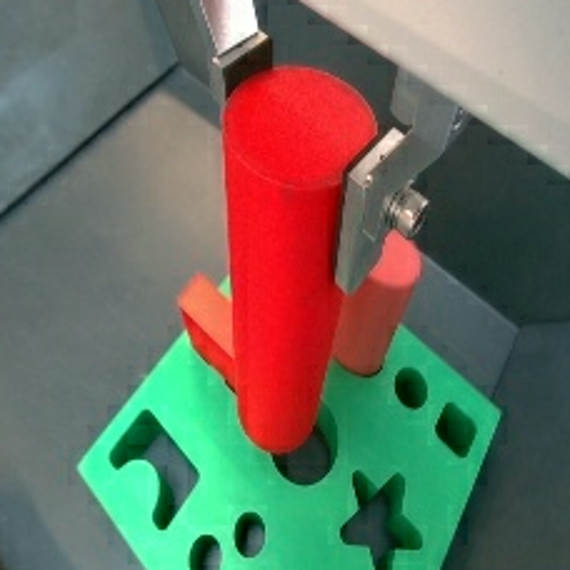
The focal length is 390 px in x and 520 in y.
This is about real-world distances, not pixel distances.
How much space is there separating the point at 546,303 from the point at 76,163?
20.56 inches

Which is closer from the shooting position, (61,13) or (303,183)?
(303,183)

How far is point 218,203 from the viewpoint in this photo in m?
0.448

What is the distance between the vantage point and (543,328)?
0.366 metres

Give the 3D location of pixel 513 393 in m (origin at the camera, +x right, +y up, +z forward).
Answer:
(0.202, -0.072, 0.344)

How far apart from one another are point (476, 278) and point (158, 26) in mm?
469

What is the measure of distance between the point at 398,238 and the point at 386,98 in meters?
0.179

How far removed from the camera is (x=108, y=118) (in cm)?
49.3

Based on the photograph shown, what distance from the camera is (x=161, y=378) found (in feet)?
1.017

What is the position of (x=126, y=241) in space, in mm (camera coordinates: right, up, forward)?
(-174, 36, 425)

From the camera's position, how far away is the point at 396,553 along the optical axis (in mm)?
264

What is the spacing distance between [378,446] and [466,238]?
189 millimetres

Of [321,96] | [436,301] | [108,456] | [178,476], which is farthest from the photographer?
[436,301]

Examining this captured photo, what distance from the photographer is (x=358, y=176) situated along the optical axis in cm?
10.6

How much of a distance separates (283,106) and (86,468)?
0.838 ft

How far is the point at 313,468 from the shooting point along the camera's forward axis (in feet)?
1.081

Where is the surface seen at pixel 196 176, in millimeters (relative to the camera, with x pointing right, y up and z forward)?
(-106, 98, 465)

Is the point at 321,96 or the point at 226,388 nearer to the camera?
the point at 321,96

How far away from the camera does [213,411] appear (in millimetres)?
301

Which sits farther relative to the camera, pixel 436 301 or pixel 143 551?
pixel 436 301

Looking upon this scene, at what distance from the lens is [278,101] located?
12.9 centimetres

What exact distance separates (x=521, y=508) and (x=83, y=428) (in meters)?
0.357

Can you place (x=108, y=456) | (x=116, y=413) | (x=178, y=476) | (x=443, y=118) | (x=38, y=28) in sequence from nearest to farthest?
(x=443, y=118) → (x=108, y=456) → (x=178, y=476) → (x=116, y=413) → (x=38, y=28)
